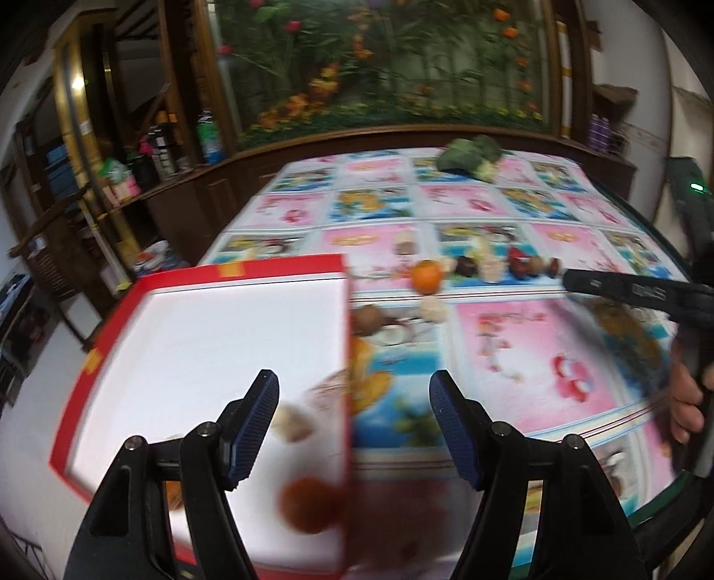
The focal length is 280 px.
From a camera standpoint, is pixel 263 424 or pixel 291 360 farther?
pixel 291 360

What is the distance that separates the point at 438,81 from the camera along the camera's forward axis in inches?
39.12

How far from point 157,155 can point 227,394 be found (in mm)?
1815

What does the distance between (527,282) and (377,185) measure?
12.88 inches

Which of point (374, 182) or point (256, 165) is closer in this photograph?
point (374, 182)

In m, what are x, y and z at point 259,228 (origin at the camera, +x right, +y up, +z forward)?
(-0.142, 0.110, 0.389)

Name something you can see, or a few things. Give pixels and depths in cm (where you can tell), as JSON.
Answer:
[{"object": "dark wooden ledge", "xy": [401, 133], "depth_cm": 111.5}, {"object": "floral mural", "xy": [393, 62]}]

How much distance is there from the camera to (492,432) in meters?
0.069

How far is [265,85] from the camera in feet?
3.383

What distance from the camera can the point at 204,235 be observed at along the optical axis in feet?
4.563

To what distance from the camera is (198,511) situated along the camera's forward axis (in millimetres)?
41

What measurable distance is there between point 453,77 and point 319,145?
30.89 inches

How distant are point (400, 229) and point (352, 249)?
0.231 feet

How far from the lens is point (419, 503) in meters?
0.122

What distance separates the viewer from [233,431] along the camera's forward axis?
0.072m

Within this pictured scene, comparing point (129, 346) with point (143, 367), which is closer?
point (143, 367)

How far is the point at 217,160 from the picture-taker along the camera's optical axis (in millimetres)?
1205

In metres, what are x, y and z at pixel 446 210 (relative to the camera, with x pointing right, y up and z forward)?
(0.134, 0.132, 0.369)
